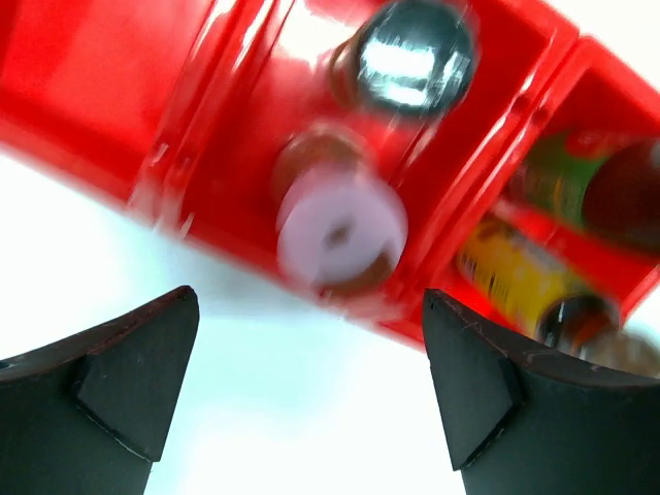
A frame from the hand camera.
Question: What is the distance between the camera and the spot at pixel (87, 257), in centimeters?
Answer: approximately 25.9cm

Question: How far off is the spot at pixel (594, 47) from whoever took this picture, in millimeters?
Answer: approximately 160mm

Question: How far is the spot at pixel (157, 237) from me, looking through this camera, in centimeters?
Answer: approximately 25.8cm

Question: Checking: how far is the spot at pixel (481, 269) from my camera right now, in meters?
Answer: approximately 0.231m

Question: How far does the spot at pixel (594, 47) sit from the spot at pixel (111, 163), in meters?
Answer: approximately 0.228m

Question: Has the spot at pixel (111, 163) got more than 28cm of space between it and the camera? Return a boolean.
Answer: false

